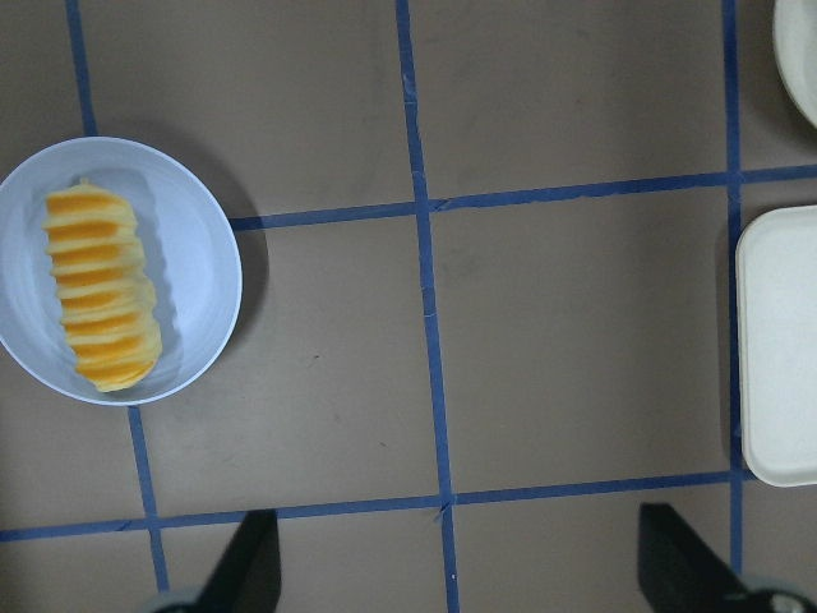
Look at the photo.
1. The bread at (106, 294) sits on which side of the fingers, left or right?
left
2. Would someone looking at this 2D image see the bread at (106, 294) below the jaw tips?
no
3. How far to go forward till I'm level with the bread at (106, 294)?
0.270 m
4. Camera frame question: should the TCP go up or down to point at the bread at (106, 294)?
up
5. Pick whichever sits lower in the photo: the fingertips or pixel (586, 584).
pixel (586, 584)
